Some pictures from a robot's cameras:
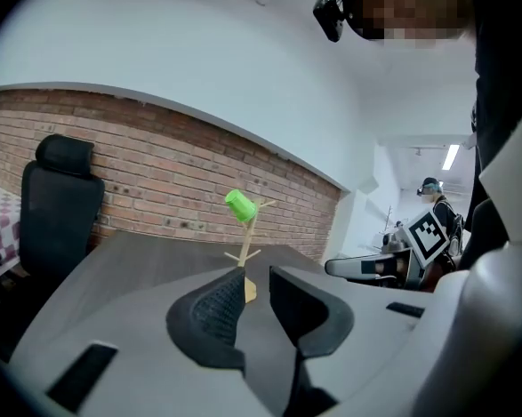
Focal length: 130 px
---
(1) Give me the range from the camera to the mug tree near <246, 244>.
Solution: 0.440 m
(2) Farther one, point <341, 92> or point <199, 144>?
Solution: point <341, 92>
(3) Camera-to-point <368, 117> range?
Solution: 1.283 m
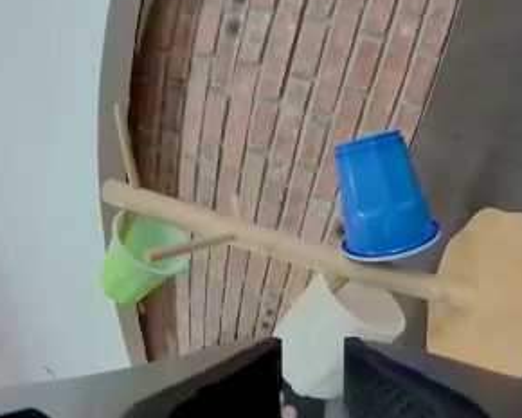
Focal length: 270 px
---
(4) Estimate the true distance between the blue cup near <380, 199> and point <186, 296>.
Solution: 0.875 m
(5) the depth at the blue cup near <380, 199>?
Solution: 0.159 m
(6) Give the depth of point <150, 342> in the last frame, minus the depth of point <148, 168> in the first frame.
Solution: 0.559 m
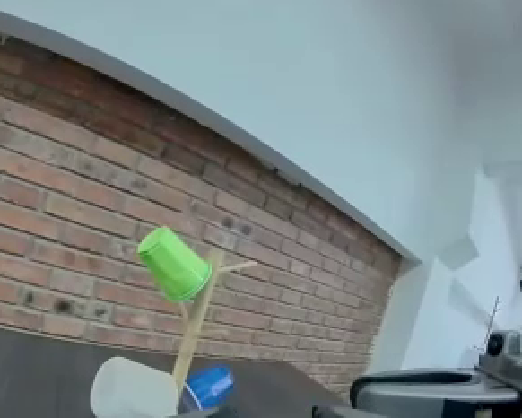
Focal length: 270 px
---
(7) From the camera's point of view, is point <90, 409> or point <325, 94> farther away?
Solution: point <325, 94>
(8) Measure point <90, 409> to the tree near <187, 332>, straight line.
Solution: 0.266 m
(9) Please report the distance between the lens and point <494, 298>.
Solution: 2.728 m
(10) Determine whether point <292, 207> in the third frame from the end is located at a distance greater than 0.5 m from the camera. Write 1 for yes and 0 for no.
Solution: 1
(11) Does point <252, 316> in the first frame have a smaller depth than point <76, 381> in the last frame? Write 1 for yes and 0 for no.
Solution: 1
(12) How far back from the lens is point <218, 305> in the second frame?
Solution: 0.879 m
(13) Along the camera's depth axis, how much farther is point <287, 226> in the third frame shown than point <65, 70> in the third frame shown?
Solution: 0.395 m
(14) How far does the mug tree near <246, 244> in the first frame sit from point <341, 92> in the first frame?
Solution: 1.815 m
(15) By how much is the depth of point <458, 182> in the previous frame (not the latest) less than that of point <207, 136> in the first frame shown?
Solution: 0.401 m
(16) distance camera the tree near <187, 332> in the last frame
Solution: 0.353 m
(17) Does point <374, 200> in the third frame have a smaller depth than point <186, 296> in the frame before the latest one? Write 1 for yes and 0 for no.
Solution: 0
